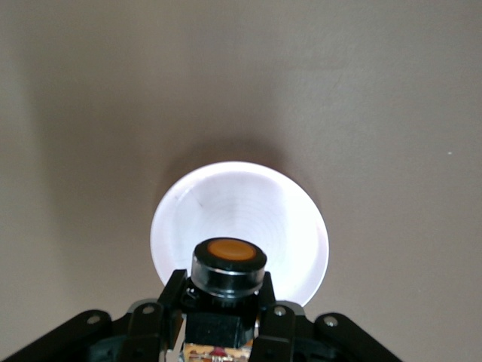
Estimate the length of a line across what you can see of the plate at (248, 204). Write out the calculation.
True size ≈ 18.2 cm
Edge pixels: (153, 215), (327, 242)
Size in the image = √((327 − 153)² + (242 − 215)²) = 176 px
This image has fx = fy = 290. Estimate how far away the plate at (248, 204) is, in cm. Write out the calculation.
Depth = focal length × true size / size in the image = 290 × 18.2 / 176 = 30.0 cm
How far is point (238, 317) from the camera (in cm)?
13.0
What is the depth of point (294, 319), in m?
0.112
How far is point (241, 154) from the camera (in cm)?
29.9
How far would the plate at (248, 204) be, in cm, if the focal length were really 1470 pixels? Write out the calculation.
Depth = focal length × true size / size in the image = 1470 × 18.2 / 176 = 152.0 cm
